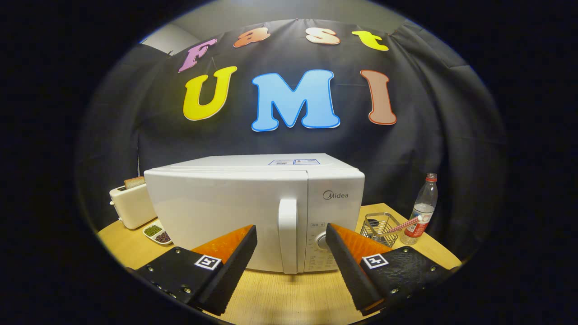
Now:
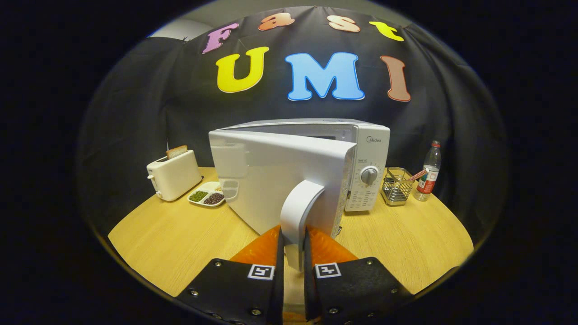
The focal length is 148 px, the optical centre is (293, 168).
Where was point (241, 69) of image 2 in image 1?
[207, 93]
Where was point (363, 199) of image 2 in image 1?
[325, 262]
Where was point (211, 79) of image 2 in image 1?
[179, 102]
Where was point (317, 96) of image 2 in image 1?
[284, 126]
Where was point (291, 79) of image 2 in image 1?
[256, 105]
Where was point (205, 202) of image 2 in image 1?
[156, 238]
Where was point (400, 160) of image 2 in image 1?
[384, 195]
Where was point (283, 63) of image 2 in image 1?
[250, 86]
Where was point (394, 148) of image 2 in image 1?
[378, 182]
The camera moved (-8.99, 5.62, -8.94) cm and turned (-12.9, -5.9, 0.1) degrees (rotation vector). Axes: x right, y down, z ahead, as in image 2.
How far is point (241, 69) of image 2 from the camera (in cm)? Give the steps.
Same point in image 1: (207, 93)
Lens distortion: too large to triangulate
Depth by eye ≈ 56.0 cm
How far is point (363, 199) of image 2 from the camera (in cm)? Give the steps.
Same point in image 1: (325, 262)
Lens distortion: too large to triangulate
Depth by eye ≈ 31.0 cm
